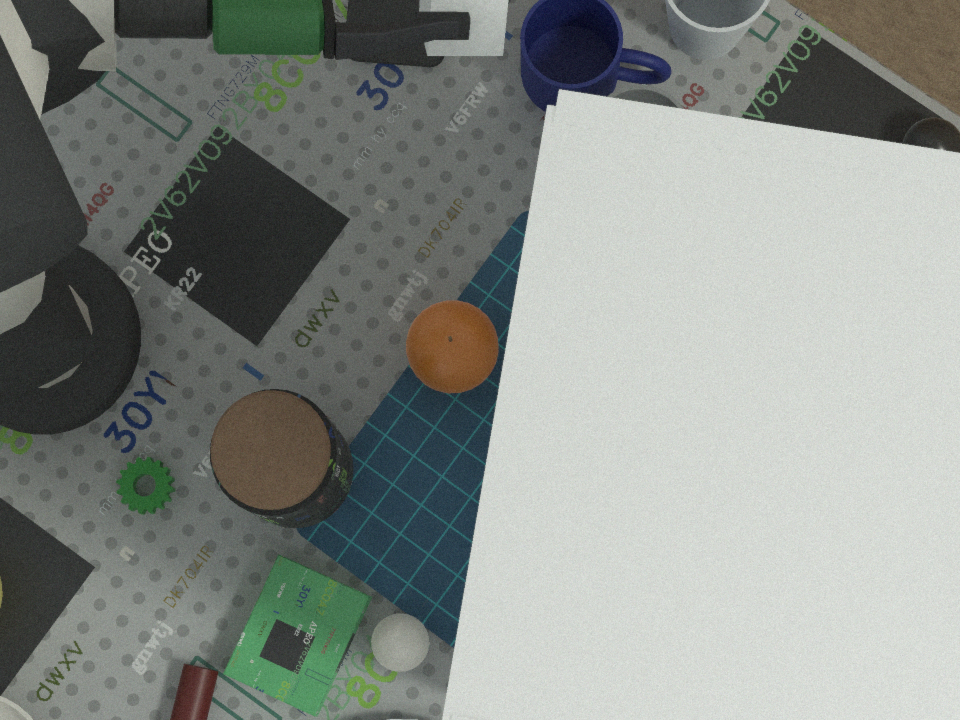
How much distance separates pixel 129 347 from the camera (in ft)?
4.707

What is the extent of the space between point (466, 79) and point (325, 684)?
17.49 inches

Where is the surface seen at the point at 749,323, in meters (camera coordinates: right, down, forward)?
(0.104, -0.014, 0.791)

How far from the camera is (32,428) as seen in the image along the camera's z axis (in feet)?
4.687

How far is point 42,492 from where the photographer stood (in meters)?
1.454

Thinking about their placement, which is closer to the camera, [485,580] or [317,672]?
[485,580]

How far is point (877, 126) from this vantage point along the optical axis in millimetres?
1478

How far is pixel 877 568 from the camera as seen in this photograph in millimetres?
776

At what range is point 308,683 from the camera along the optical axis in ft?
4.604

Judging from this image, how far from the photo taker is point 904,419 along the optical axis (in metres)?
0.784

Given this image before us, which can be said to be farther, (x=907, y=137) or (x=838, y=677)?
(x=907, y=137)

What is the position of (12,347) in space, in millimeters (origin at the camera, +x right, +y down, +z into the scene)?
(-282, -8, 1241)

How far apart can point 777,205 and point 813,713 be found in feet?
0.638

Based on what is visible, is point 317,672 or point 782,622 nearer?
point 782,622

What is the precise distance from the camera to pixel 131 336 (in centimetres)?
143.6

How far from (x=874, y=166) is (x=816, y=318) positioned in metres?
0.064

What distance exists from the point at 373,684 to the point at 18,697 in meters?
0.248

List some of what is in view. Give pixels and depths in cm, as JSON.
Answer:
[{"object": "gear", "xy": [133, 478], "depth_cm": 144.2}, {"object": "ball", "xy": [400, 642], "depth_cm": 139.1}]
